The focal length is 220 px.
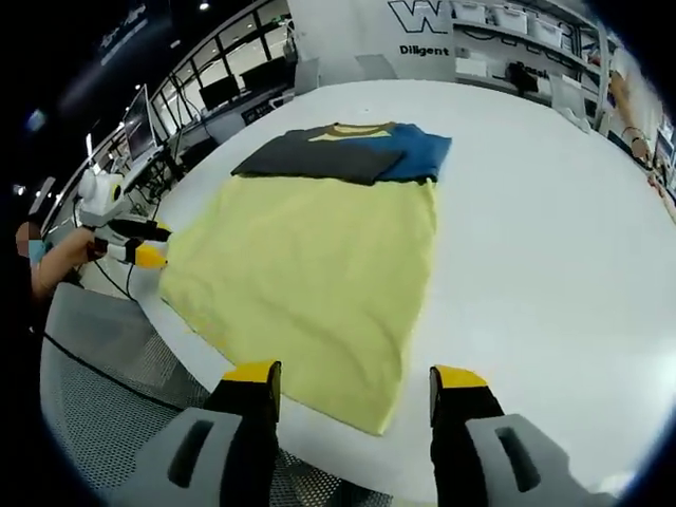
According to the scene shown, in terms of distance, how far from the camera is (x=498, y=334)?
12.9 cm

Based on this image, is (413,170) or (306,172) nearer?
(413,170)

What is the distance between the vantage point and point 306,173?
28.5 centimetres

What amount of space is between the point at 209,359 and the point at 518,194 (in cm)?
37.1

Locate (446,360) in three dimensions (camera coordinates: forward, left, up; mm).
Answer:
(128, -64, -64)

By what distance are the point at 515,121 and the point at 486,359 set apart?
1.869 feet

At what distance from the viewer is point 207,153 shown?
6.293ft

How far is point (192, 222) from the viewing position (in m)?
0.300

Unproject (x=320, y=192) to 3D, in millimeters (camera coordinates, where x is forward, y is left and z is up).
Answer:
(256, 36, 87)

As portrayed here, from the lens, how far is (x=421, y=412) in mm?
112

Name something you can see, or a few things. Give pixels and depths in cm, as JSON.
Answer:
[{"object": "fabric", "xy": [317, 264], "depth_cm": 19.3}]

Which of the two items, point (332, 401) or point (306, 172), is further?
point (306, 172)

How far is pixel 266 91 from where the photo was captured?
1713 millimetres

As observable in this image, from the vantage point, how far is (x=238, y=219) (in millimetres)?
264

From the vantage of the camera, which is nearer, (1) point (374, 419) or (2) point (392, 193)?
(1) point (374, 419)

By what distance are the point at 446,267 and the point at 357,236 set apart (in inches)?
3.31

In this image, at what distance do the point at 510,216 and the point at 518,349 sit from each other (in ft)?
0.461

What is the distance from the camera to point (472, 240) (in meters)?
0.179
